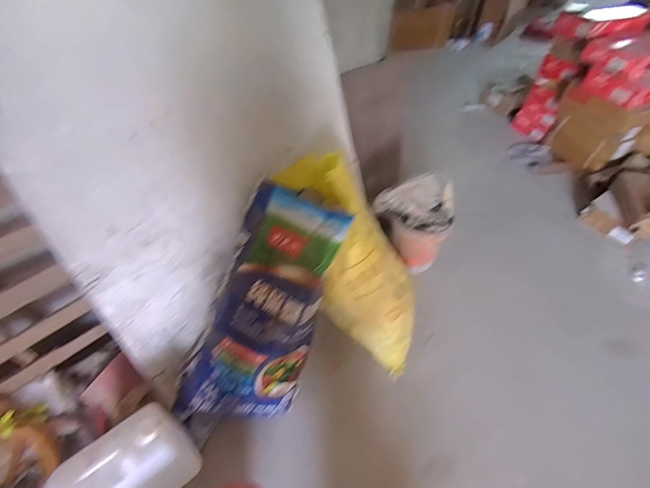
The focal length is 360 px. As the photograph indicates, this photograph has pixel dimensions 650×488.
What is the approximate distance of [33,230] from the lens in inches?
45.16

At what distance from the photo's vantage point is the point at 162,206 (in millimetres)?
1241

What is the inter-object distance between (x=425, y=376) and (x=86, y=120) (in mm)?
1656

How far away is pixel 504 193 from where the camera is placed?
99.96 inches

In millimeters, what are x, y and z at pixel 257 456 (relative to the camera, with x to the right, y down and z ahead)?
(-284, 891, 1507)

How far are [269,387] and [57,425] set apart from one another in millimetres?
868

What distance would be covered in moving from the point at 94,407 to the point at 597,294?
263.6 centimetres

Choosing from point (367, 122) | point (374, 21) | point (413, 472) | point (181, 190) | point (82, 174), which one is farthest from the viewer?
point (367, 122)

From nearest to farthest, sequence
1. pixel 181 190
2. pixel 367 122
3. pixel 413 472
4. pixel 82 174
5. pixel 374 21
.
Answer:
pixel 82 174, pixel 181 190, pixel 413 472, pixel 374 21, pixel 367 122

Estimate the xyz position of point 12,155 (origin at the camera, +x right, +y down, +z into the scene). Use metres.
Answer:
(-0.842, -0.239, 0.969)

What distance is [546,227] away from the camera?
2.403 metres

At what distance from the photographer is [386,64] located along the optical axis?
6.675 ft

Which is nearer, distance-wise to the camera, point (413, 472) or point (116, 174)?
point (116, 174)

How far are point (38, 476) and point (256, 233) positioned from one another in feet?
3.970

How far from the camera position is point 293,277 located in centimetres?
117.1

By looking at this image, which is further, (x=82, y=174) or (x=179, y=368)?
(x=179, y=368)

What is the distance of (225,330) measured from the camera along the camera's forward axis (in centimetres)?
122.2

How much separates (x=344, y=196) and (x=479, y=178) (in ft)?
5.742

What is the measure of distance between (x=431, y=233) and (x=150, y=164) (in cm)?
126.3

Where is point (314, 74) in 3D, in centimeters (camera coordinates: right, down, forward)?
(-4.3, -70.4, 149.1)

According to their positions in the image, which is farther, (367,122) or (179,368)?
(367,122)

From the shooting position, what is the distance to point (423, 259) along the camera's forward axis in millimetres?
1818

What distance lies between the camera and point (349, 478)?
1.468 metres
